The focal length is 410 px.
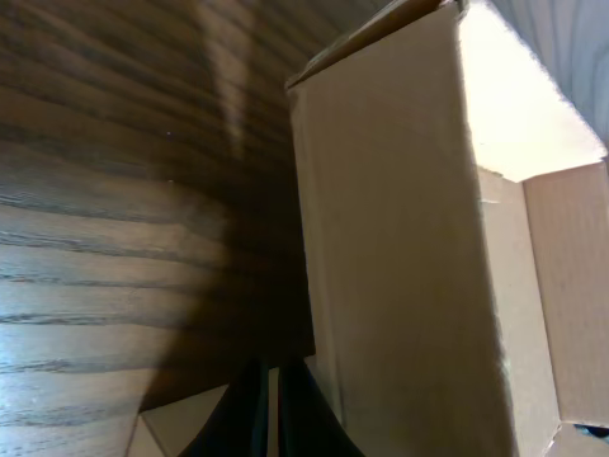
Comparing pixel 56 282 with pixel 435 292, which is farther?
pixel 56 282

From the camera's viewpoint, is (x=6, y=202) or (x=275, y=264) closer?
(x=6, y=202)

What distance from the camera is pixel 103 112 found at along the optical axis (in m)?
0.088

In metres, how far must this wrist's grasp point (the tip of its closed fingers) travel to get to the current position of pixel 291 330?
0.095

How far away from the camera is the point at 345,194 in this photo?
0.086m

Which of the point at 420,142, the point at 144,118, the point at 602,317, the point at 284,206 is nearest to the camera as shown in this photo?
the point at 420,142

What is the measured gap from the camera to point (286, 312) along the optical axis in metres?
0.180

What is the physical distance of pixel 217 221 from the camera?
127 mm

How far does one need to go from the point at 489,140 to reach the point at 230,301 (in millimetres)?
108

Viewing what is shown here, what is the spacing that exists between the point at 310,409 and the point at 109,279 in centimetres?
7.0

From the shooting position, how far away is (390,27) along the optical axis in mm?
78

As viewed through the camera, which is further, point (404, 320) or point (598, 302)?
point (598, 302)

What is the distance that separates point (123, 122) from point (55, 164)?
0.018m

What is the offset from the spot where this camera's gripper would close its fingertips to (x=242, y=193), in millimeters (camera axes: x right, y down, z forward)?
(-11, -45, 35)

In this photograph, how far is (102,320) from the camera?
0.112 meters

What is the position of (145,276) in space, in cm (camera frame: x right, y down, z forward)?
(-4.6, 1.4, 11.7)

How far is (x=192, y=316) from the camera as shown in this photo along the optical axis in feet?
0.453

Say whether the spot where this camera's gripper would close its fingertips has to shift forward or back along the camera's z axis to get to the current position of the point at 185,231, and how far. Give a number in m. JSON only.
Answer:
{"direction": "forward", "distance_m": 0.025}

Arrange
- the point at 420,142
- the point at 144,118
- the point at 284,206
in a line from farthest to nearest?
the point at 284,206 > the point at 144,118 > the point at 420,142

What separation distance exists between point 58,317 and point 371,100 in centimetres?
9.3

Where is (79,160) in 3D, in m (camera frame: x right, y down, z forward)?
(-0.051, -0.015, 0.089)

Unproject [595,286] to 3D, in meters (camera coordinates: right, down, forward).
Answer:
(0.135, 0.027, 0.202)

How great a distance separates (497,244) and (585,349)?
0.076 metres

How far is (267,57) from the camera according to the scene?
114mm

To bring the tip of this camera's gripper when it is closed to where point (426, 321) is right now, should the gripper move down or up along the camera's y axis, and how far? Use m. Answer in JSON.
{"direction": "up", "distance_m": 0.017}

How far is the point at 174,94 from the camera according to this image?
0.324 ft

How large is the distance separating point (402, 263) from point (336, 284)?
0.016 meters
